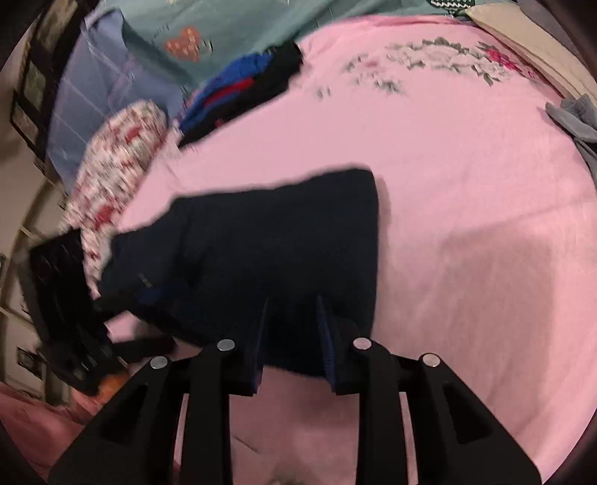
Distance, the spot at (146, 303) to the spot at (150, 105)? (in metres) About 0.717 m
Depth estimate for the spot at (150, 105), please. (in metres) About 0.544 m
how far is the spot at (345, 172) from the spot at (302, 74) in real life
(in metres) About 0.323 m
